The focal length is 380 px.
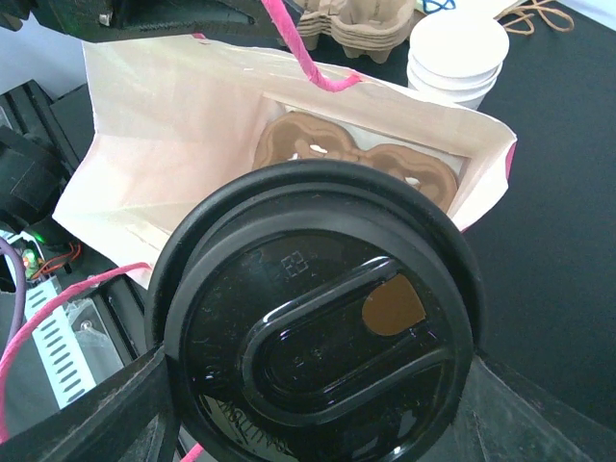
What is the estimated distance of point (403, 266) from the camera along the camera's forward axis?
0.08 metres

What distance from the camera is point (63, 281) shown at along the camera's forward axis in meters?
0.42

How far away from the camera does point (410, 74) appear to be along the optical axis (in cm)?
37.2

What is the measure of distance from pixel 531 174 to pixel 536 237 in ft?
0.27

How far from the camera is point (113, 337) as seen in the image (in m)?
0.40

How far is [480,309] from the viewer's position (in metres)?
0.10

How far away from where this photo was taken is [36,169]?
356mm

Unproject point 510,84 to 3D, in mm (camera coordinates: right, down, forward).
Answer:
(278, -200, 503)

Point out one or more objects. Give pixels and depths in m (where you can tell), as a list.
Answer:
- black lid (318, 337): 0.090 m
- brown pulp cup carrier (306, 133)

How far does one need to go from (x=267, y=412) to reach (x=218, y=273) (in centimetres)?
3.6

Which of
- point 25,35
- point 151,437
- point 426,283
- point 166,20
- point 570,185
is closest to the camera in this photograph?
point 151,437

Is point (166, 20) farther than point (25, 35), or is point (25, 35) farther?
point (25, 35)

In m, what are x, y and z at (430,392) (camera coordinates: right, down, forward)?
(0.030, 0.038, 0.089)

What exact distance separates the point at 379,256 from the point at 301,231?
19mm

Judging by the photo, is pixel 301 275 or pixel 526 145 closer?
pixel 301 275

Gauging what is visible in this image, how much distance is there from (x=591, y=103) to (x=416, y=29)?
28.8 centimetres

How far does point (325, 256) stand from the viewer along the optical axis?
0.280 ft

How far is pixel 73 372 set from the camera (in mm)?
384
